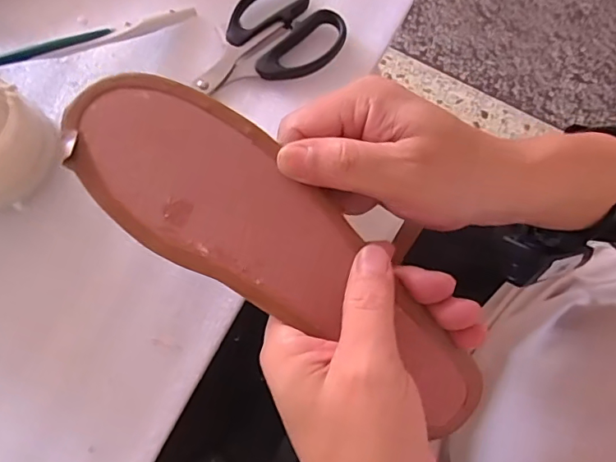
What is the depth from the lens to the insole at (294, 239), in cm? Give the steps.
Edge pixels: (64, 109), (482, 388)
Real span across the view ~ 24.8 cm
Span in pixels = sqrt((482 - 64)**2 + (388 - 109)**2) = 503 px
Focal length ~ 500 px
Distance = focal length * real span / span in pixels = 500 * 24.8 / 503 = 24.7 cm
